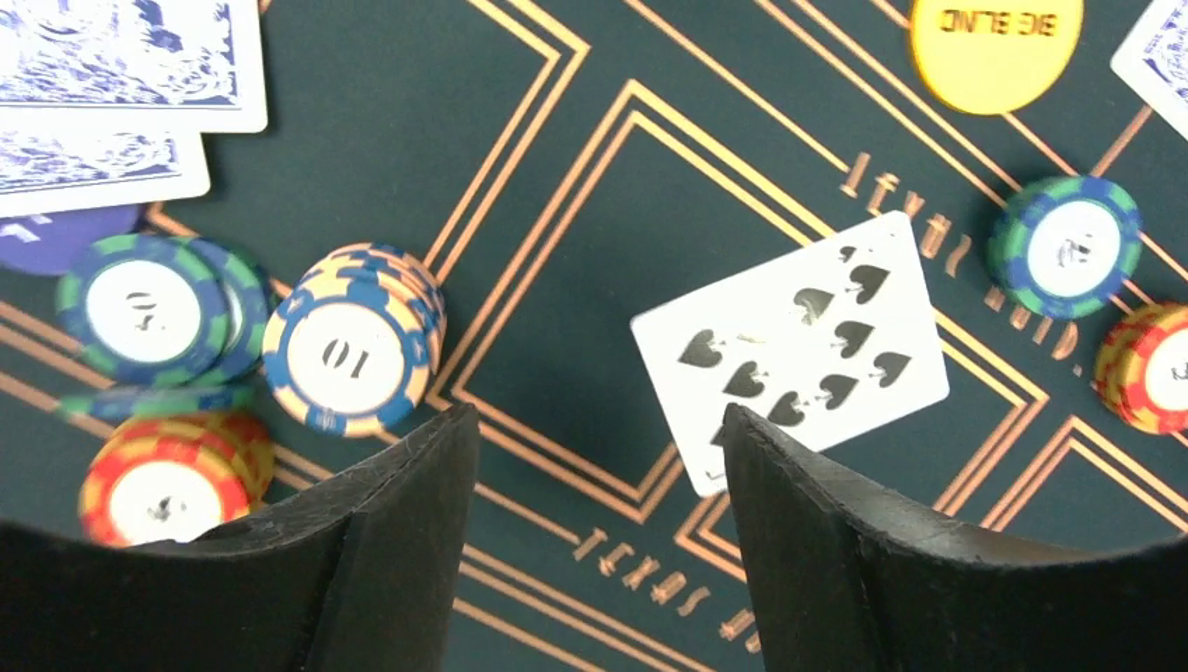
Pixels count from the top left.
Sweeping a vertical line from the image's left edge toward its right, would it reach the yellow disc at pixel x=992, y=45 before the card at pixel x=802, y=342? No.
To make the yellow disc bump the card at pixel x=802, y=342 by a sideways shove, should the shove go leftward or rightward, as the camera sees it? Leftward.
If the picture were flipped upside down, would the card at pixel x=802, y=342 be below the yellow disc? No.
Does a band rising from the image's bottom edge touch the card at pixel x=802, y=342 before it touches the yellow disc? Yes.
